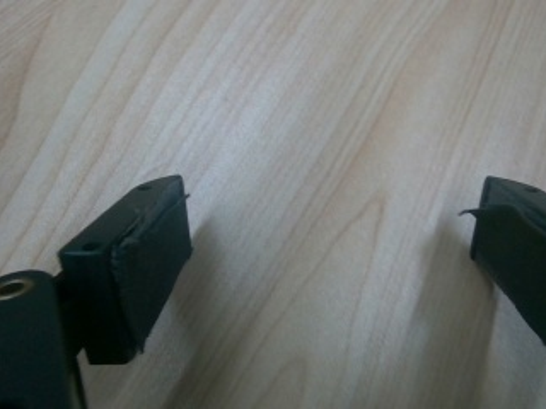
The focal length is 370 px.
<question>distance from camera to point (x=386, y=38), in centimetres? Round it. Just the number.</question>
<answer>13</answer>
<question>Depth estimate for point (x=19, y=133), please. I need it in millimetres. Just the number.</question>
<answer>123</answer>
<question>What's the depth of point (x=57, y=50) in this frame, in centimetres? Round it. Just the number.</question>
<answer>14</answer>
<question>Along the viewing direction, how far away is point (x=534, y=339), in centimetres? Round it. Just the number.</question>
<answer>9</answer>
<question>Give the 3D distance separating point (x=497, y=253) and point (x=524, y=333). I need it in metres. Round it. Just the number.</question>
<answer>0.03</answer>
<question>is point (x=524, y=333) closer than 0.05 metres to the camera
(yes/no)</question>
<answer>No</answer>
